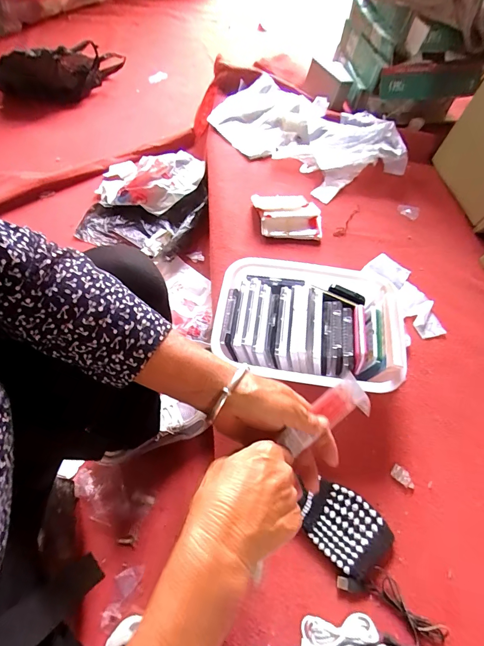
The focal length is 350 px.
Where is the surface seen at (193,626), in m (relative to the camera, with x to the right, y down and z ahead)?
(-0.028, 0.175, 0.202)

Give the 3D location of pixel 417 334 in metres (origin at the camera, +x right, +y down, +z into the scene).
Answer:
(0.318, 0.021, 0.632)

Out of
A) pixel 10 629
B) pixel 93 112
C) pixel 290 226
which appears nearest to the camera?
pixel 10 629

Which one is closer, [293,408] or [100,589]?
[293,408]

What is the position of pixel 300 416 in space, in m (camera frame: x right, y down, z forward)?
(0.053, 0.085, 0.318)

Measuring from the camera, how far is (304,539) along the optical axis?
465 mm

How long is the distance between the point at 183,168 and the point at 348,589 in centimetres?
100.1

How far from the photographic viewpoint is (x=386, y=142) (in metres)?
0.833

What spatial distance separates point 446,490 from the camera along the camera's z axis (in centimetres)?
50.7

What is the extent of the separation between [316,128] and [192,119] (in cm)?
48.1

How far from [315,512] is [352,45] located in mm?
1383

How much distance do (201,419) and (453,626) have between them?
18.03 inches

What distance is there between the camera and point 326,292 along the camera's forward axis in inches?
23.35

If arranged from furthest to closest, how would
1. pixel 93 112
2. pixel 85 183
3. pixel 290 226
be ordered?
pixel 93 112 > pixel 85 183 > pixel 290 226

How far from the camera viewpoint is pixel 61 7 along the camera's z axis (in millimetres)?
1457

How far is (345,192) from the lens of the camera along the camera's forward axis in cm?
82.2

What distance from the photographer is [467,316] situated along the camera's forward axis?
659 mm

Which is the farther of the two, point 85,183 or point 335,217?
point 85,183

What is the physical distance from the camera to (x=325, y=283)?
0.596m

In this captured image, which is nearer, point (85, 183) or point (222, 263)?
point (222, 263)

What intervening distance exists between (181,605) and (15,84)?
153.2 cm

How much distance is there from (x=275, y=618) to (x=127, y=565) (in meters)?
0.290

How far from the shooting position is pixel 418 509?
0.494 meters
